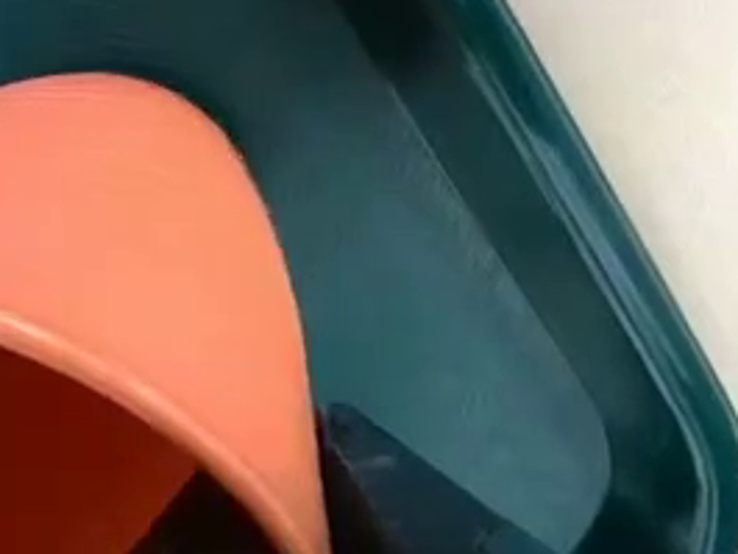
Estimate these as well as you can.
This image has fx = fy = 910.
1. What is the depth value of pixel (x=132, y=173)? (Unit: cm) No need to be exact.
~11cm
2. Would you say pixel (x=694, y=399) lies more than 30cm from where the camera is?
Nope
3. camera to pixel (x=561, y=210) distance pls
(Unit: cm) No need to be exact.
~17cm
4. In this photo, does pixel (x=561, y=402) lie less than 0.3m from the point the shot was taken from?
Yep
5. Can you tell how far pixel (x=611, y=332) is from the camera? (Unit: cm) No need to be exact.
~19cm
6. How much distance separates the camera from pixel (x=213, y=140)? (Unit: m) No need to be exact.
~0.16m
